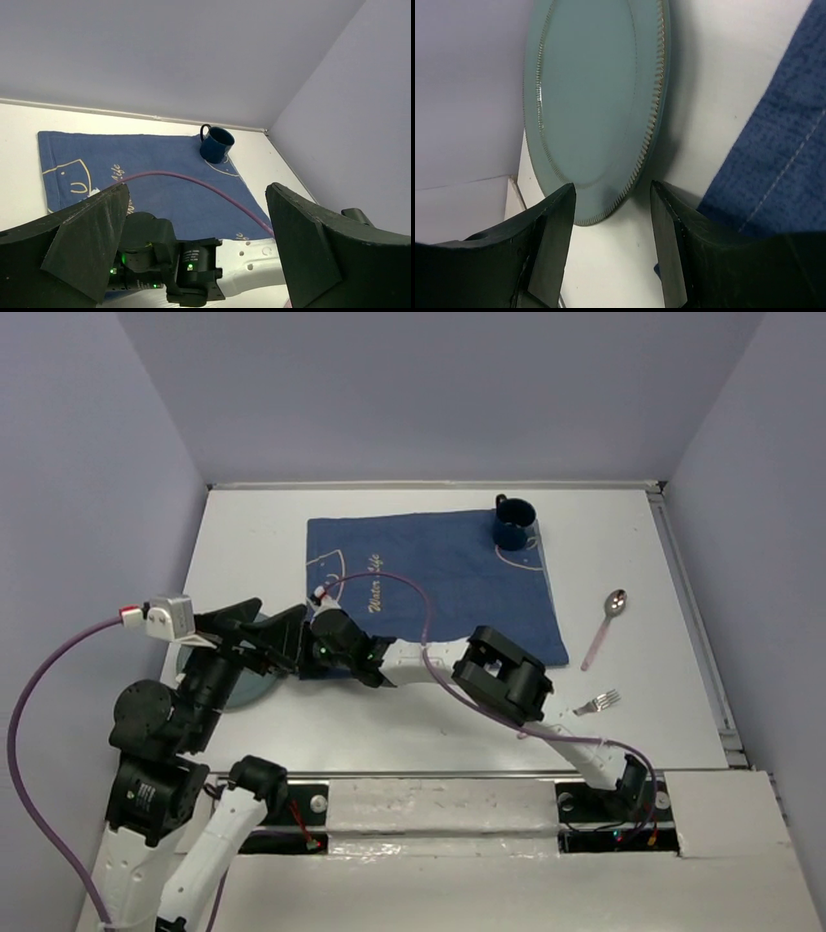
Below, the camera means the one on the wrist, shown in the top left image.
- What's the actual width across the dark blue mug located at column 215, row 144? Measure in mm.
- Roughly 89 mm.
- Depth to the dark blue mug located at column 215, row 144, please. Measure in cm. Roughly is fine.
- Roughly 75 cm.
